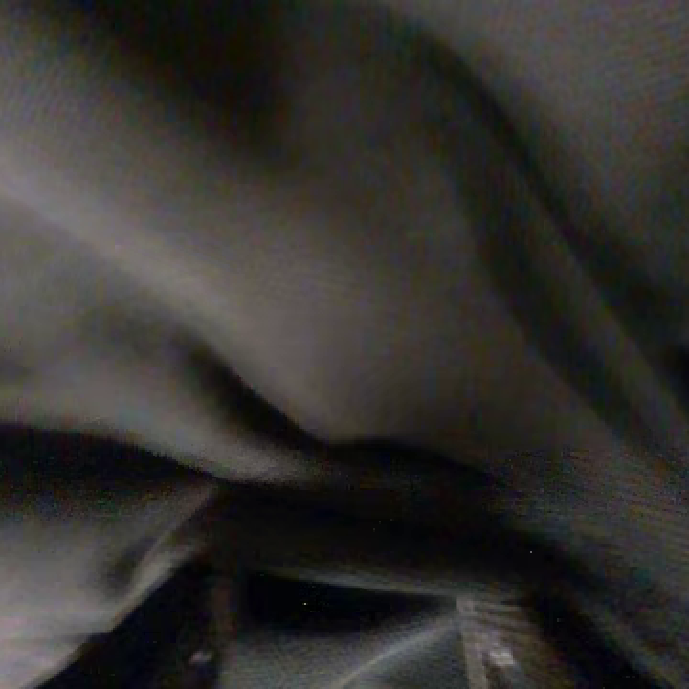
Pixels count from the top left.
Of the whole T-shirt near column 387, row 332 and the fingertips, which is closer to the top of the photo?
the whole T-shirt near column 387, row 332

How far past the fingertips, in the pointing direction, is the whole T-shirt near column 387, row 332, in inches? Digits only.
0.8

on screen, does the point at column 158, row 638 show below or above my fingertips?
below

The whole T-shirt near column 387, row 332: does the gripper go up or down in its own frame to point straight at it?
up

